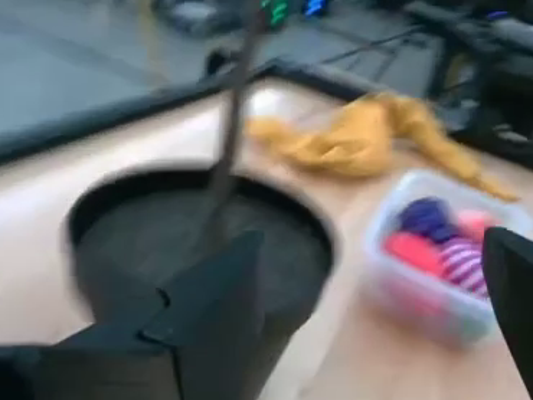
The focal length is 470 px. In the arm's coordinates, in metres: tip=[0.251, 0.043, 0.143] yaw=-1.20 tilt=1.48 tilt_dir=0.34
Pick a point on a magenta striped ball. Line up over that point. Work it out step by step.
Magenta striped ball: at (460, 252)
Spot straight below the gripper: below the picture
Error right in the picture ≈ 0.118 m
Error up in the picture ≈ 0.198 m
Picture right, in the arm's axes = (cos(yaw), sin(yaw)) = (cos(-1.20), sin(-1.20)) = (0.362, -0.932)
Picture up, in the arm's axes = (-sin(yaw), cos(yaw)) = (0.932, 0.362)
Move = error right · picture right + error up · picture up = 0.118 · (0.362, -0.932) + 0.198 · (0.932, 0.362) = (0.227, -0.038) m
Target = tip + move = (0.251, 0.043) + (0.227, -0.038) = (0.478, 0.005) m
Length of the move = √(0.227² + (-0.038)²) = 0.230 m
Lined up to begin with (within 0.02 m)? 0.230 ≥ 0.02, so no
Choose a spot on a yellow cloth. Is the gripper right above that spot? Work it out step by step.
Yellow cloth: at (349, 150)
Spot straight below the gripper: below the picture
Error right in the picture ≈ 0.041 m
Error up in the picture ≈ 0.386 m
Picture right, in the arm's axes = (cos(yaw), sin(yaw)) = (cos(-1.20), sin(-1.20)) = (0.362, -0.932)
Picture up, in the arm's axes = (-sin(yaw), cos(yaw)) = (0.932, 0.362)
Move = error right · picture right + error up · picture up = 0.041 · (0.362, -0.932) + 0.386 · (0.932, 0.362) = (0.375, 0.102) m
Target = tip + move = (0.251, 0.043) + (0.375, 0.102) = (0.626, 0.145) m
Length of the move = √(0.375² + 0.102²) = 0.389 m
Lined up (within 0.02 m)? 0.389 ≥ 0.02, so no
